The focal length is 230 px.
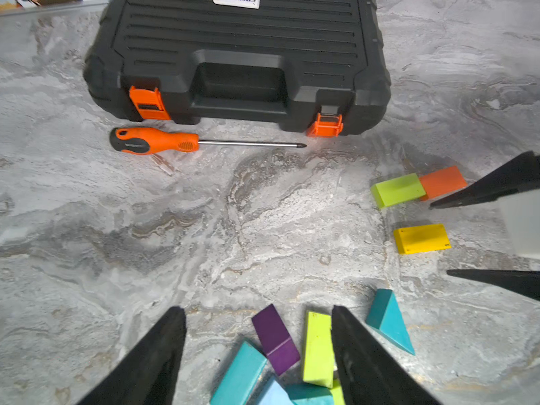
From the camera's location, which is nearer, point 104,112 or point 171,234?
point 171,234

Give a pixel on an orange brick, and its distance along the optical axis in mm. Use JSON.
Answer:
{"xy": [441, 181], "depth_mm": 313}

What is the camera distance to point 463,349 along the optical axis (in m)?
0.27

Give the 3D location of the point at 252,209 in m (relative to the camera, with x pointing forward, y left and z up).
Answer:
(0.293, 0.024, -0.007)

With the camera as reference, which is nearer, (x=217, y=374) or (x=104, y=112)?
(x=217, y=374)

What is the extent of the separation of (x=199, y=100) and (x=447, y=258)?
0.36m

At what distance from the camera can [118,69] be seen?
24.2cm

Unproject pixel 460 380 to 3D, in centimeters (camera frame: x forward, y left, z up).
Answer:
(26.4, -20.3, -17.8)

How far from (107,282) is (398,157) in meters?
0.41

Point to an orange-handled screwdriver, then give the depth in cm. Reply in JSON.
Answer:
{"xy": [156, 141], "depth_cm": 28.1}

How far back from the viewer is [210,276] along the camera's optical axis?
268 millimetres

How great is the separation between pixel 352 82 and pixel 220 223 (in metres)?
0.22

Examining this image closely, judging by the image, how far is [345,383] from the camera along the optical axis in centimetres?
9.0

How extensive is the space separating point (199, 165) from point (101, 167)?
0.13 m

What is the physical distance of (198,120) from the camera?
0.31 metres

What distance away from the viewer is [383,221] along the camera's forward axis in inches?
11.99

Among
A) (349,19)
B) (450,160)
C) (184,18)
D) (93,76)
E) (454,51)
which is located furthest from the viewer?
(454,51)

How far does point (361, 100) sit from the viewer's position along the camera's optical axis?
0.27 meters

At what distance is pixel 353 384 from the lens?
8.5cm
